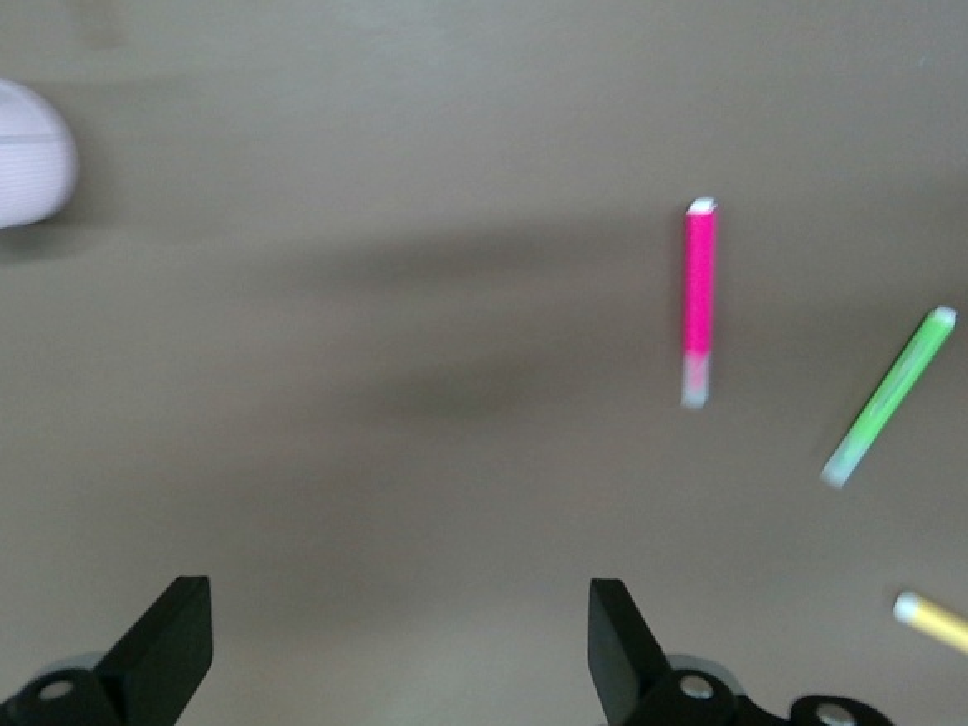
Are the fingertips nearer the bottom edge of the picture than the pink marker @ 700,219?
yes
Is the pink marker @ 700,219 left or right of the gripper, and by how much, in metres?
right: 0.162 m
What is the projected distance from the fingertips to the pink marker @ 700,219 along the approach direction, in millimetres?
~225 mm
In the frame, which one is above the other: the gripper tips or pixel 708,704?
the gripper tips
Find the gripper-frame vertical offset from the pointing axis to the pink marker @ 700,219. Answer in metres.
up: 0.120 m
